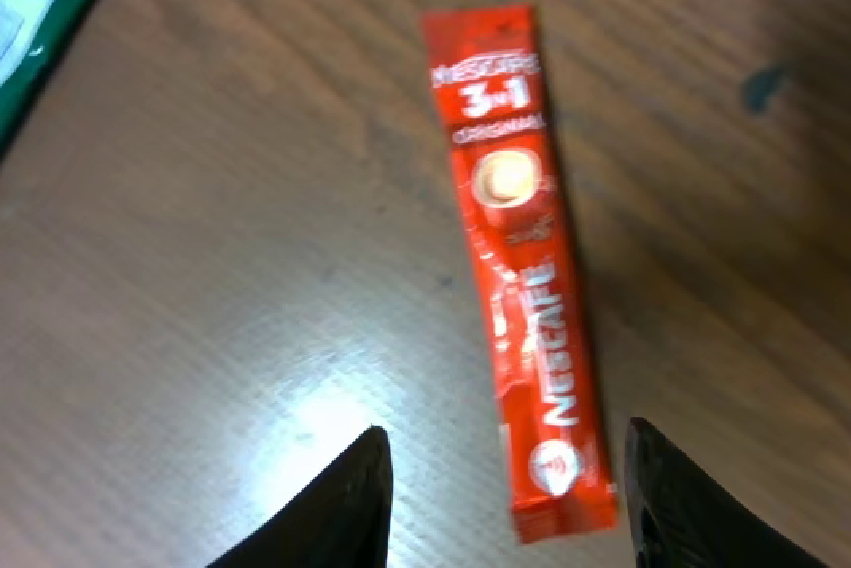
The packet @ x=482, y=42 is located 0.123 metres from the end effector's fingertips.
